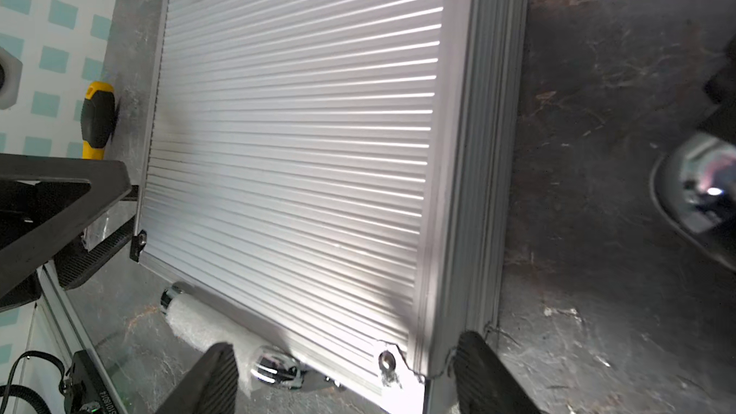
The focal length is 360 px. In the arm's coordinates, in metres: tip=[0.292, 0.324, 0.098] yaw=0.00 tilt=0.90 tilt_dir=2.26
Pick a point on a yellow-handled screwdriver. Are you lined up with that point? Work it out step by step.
Yellow-handled screwdriver: pixel (99, 101)
Going straight down, the gripper lands at: (387, 351)
Error right in the image ≈ -0.395 m
Error up in the image ≈ 0.170 m
Image right, in the arm's axes = (cos(yaw), sin(yaw)) = (cos(0.00), sin(0.00)) = (1.000, 0.000)
Image up, in the arm's axes = (-sin(yaw), cos(yaw)) = (0.000, 1.000)
Move = error right × image right + error up × image up = -0.395 × (1.000, 0.000) + 0.170 × (0.000, 1.000) = (-0.395, 0.170) m
Goal = tip + move = (0.292, 0.324) + (-0.395, 0.170) = (-0.103, 0.494) m
Length of the move = √((-0.395)² + 0.170²) = 0.430 m
Lined up (within 0.02 m)? 0.430 ≥ 0.02, so no
